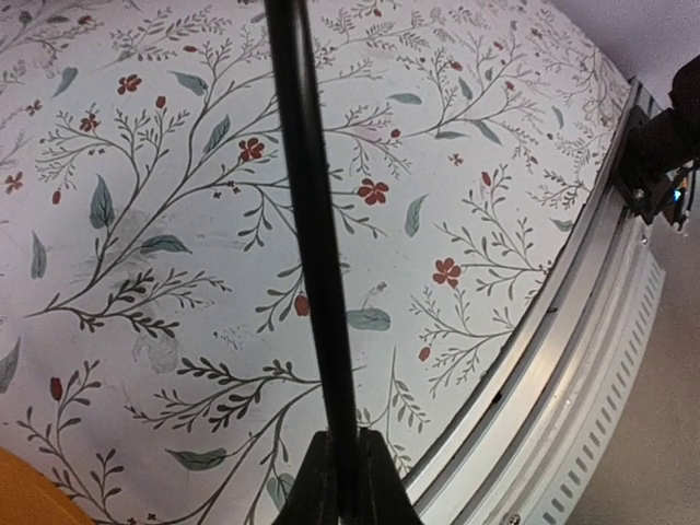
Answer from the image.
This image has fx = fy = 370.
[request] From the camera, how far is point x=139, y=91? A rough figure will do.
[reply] 19cm
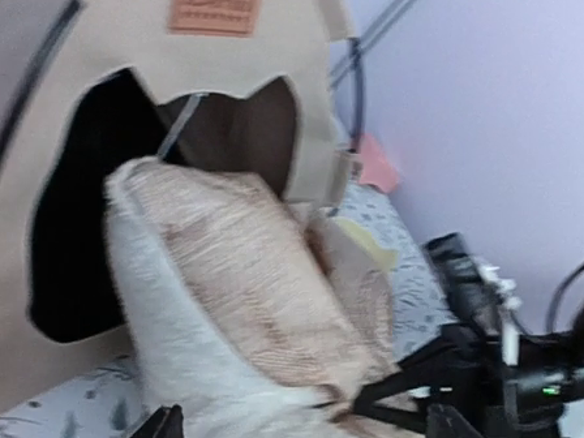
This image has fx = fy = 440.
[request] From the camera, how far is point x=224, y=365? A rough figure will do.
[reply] 23cm
